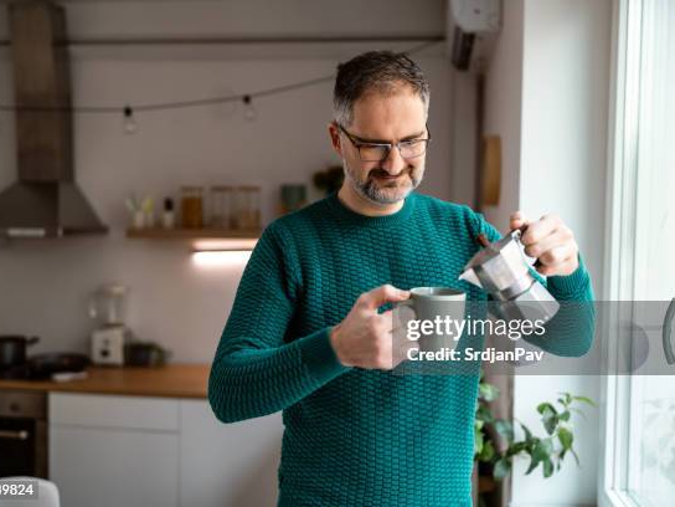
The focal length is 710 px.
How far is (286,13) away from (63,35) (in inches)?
45.1

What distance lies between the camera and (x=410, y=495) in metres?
1.06

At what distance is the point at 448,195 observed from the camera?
11.4 feet

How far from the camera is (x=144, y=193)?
3657mm

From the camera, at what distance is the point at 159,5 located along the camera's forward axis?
3.59 metres

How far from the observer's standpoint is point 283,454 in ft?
3.80

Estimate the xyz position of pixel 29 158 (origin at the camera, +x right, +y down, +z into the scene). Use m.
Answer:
(-1.54, -0.47, 3.52)

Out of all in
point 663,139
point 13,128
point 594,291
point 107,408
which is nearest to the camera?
point 663,139

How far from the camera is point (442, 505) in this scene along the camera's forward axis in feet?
3.55

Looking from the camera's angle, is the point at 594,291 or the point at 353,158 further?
the point at 594,291

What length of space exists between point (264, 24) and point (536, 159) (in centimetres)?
216

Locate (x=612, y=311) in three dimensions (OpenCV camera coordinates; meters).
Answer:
(0.61, 0.13, 1.58)

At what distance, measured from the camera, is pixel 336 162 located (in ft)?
11.6

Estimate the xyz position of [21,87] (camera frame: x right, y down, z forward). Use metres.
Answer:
(-1.56, -0.82, 3.48)

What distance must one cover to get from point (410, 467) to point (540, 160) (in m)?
0.98

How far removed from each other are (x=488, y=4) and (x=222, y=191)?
1758 mm

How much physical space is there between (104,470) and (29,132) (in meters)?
1.69

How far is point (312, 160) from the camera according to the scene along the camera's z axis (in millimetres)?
3537

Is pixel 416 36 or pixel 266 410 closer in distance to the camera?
pixel 266 410

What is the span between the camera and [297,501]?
1099mm

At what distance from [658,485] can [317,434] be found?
0.80m

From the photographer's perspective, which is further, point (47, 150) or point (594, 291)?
point (47, 150)

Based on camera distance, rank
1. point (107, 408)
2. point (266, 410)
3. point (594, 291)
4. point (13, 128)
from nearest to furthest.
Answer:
point (266, 410) → point (594, 291) → point (107, 408) → point (13, 128)
